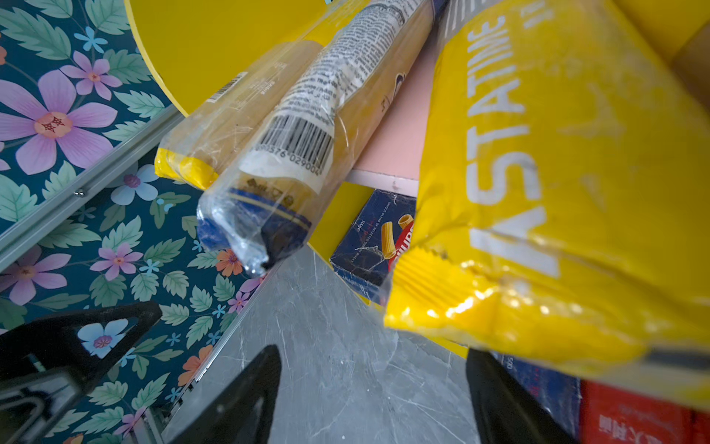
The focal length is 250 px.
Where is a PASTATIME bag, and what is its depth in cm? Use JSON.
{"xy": [557, 192], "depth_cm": 5.1}
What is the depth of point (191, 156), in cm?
15.9
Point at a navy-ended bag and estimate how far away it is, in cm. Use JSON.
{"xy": [269, 200], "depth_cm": 9.7}
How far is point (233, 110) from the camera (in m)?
0.176
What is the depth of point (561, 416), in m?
0.211
